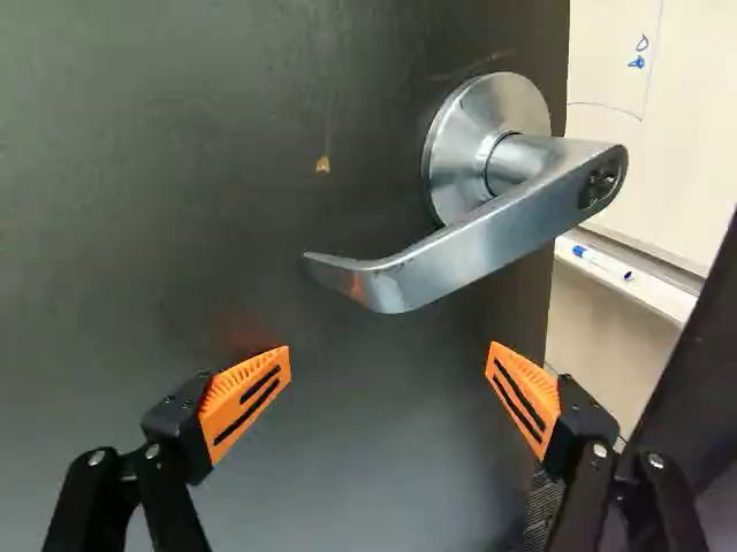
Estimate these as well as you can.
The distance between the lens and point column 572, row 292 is 0.874m.
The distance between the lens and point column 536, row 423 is 0.128m.
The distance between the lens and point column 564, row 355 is 0.979m.
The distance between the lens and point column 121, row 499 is 0.095m.
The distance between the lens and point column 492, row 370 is 0.173m.
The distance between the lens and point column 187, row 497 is 0.087m.
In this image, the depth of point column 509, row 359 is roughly 0.158m.
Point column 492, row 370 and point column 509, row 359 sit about 0.020m from each other.
